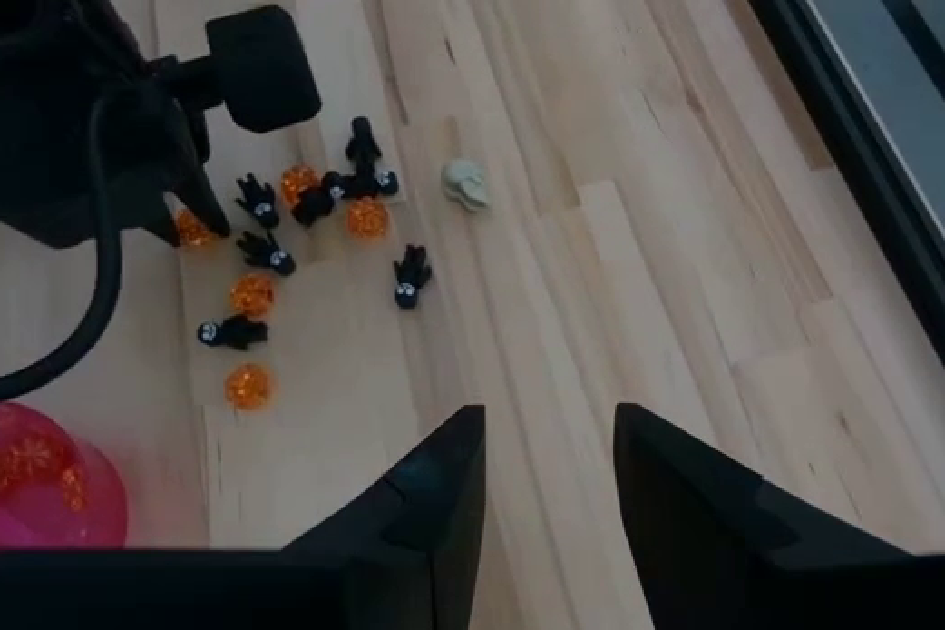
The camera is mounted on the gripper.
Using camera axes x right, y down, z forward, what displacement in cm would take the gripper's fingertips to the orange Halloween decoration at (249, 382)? (-13.7, 1.0, 20.3)
